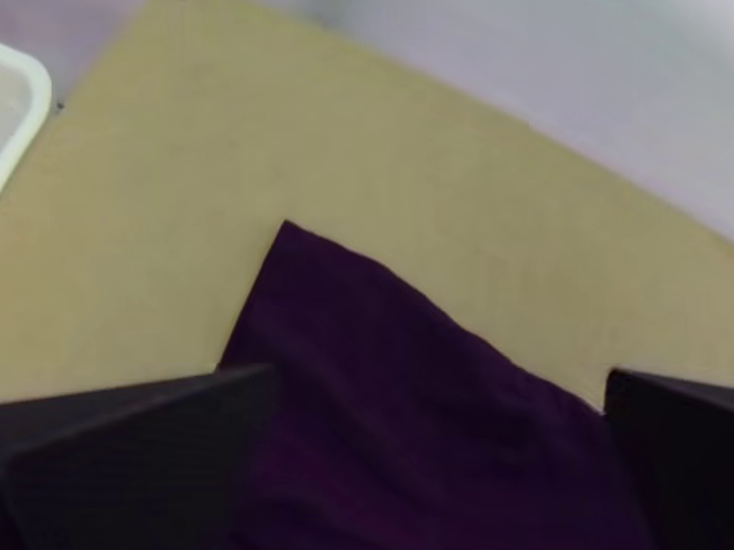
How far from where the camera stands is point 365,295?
345mm

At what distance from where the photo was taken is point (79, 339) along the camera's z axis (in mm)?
287

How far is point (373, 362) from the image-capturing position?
0.329 m

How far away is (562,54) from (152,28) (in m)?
0.367

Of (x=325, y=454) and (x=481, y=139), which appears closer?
(x=325, y=454)

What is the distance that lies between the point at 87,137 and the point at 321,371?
0.715 feet

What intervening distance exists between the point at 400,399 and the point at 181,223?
0.562 feet

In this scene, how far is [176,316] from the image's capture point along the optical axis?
311 mm

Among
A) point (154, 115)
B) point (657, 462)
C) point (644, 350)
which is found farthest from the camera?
point (644, 350)

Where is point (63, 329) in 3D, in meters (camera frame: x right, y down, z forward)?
(-0.175, 0.033, 0.286)

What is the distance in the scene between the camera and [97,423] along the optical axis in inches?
2.36

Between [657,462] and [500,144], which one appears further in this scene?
[500,144]

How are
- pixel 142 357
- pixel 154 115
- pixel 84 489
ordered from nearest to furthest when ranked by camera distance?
pixel 84 489 → pixel 142 357 → pixel 154 115

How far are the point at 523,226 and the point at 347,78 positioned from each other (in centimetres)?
18.1

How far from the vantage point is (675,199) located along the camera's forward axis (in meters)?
0.592

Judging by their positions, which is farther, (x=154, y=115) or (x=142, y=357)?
(x=154, y=115)

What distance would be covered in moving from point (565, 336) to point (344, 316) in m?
0.168

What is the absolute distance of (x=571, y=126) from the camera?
1.792 feet

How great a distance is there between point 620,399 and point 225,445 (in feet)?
0.241

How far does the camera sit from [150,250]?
32.1 cm

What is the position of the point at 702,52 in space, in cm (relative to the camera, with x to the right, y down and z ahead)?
(30.8, -20.6, 41.9)

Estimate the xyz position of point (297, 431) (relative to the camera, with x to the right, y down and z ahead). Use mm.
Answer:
(-40, 87, 301)

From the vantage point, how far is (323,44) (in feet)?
1.398
